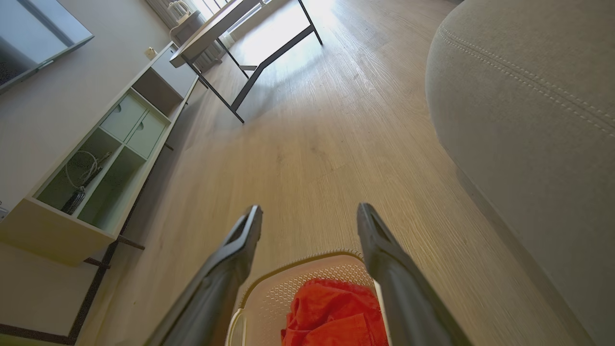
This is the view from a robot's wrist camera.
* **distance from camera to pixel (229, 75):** 2.26m
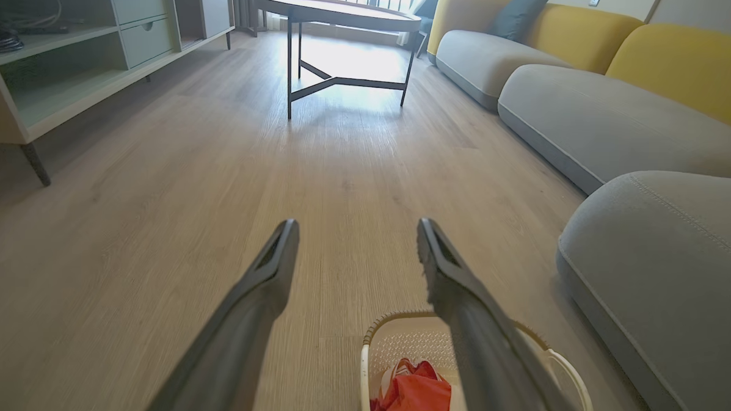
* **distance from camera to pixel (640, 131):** 0.91m
